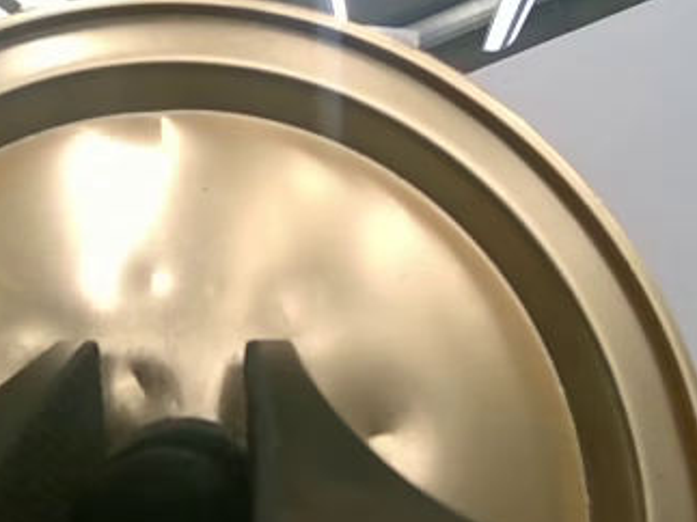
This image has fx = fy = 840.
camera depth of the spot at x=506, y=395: 15 cm
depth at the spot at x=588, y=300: 14 cm
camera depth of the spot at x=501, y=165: 15 cm
